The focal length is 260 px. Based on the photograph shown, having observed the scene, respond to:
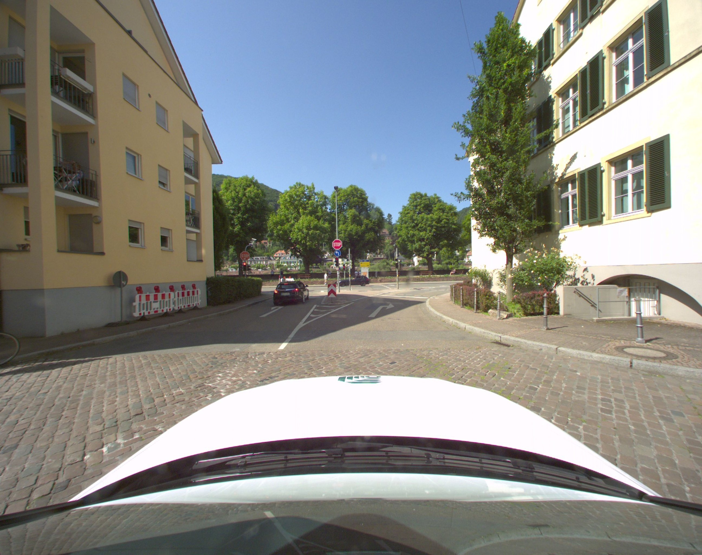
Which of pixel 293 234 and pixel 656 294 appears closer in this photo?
pixel 656 294

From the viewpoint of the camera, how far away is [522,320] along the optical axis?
25.4 ft

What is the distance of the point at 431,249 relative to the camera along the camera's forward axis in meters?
43.4

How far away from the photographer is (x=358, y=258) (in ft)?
158

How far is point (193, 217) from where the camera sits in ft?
47.5

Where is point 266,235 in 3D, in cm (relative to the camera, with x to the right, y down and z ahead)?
(-1405, -624, 4148)

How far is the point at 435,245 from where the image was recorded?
47.5m

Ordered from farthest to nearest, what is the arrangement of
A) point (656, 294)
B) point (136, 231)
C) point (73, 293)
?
point (136, 231)
point (73, 293)
point (656, 294)

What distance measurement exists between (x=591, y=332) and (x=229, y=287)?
16742 mm

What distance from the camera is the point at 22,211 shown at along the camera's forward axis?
7.94 m

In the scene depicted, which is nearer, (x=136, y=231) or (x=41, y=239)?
(x=41, y=239)

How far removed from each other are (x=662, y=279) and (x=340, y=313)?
32.5 feet

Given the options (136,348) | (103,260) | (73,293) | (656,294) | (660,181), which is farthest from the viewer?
(103,260)

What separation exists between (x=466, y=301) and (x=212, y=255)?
54.4 feet

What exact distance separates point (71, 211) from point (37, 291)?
10.6 feet

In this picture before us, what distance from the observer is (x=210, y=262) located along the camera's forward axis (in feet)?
59.3

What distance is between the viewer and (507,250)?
1075 cm

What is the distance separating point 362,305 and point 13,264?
40.1ft

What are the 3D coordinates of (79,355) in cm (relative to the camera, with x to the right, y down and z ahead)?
(-618, 176, 587)

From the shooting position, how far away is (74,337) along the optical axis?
23.9 ft

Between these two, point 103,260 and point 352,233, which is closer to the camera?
point 103,260

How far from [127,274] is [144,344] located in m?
4.97

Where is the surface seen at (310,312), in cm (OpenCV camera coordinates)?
(-209, 164, 1207)
